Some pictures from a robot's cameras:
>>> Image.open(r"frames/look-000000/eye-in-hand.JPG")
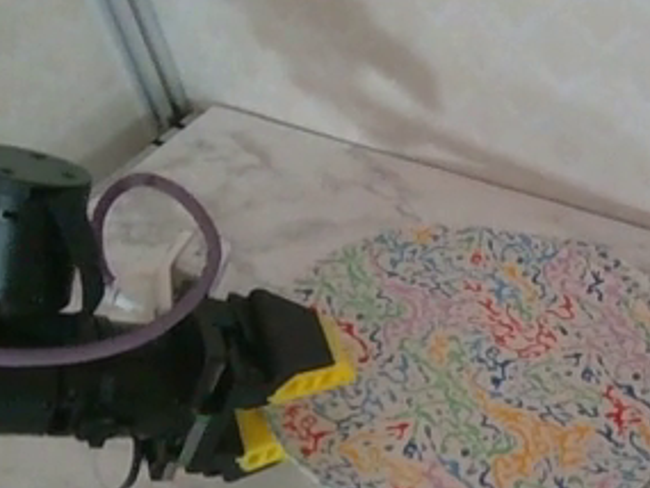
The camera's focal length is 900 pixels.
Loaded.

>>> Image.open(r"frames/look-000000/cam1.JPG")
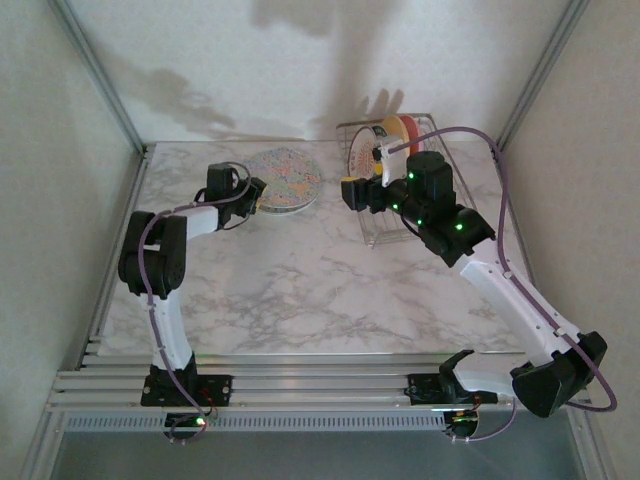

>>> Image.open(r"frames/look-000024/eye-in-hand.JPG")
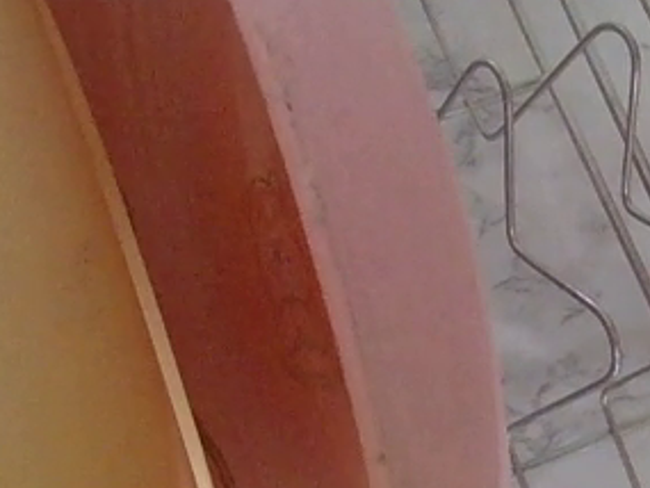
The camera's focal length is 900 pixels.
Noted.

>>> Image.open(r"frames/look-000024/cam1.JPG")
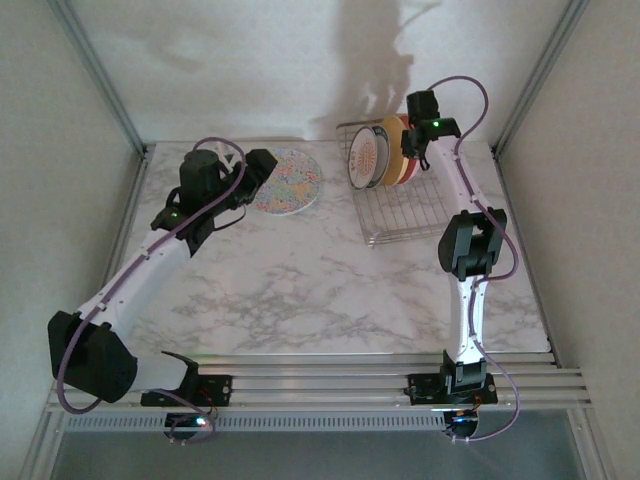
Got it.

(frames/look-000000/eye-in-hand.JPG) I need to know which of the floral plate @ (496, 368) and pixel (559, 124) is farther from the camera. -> pixel (559, 124)
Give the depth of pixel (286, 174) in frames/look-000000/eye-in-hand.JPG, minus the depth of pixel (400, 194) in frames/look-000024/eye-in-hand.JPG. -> 27.2 inches
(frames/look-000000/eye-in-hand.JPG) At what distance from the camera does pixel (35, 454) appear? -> about 23.7 inches
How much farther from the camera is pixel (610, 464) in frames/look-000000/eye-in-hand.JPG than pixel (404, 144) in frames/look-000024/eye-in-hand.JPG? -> 14.8 inches
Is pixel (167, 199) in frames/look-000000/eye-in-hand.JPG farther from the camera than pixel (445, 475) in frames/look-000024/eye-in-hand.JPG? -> yes
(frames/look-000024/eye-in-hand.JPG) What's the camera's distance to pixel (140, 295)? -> about 4.1 inches
